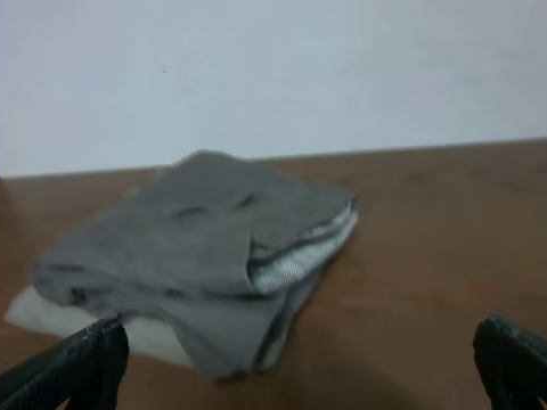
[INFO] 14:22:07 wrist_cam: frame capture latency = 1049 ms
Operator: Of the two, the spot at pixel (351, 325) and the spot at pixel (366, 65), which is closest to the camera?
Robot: The spot at pixel (351, 325).
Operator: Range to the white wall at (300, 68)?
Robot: 57.4 centimetres.
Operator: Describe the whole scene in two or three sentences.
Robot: A crumpled piece of grey fabric lies on a brown surface, with some paler material at its lower left edge. A plain, pale wall stands behind it, and dark gripper fingers show at the lower left and right edges of the photo.
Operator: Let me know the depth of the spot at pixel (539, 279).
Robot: 34.6 centimetres.
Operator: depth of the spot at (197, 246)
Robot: 29.1 centimetres.
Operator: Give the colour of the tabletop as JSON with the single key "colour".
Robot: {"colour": "brown"}
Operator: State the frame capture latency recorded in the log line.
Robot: 1049 ms
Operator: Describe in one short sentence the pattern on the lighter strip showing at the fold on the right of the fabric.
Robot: It has fine, narrow stripes or ribbing.
